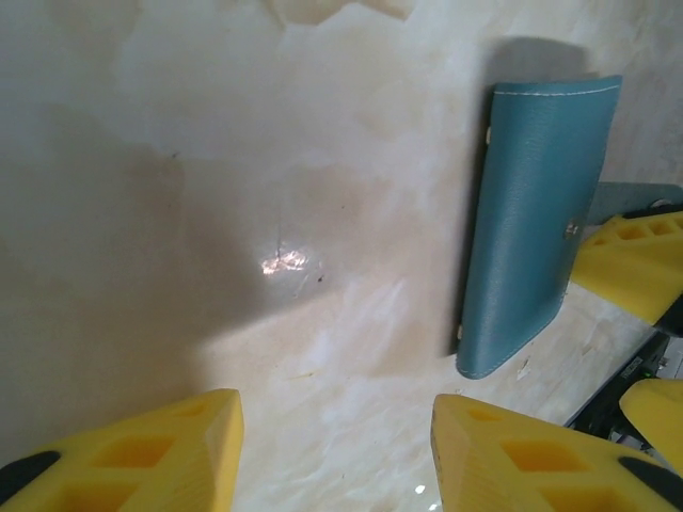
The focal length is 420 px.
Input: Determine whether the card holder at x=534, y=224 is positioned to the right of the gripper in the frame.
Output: yes
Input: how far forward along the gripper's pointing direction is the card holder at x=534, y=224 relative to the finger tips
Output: 6.3 centimetres
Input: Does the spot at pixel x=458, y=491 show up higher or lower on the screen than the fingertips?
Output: lower
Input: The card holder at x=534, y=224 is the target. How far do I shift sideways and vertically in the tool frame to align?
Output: 6.6 centimetres to the right; 2.1 centimetres up
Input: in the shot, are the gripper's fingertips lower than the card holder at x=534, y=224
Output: yes
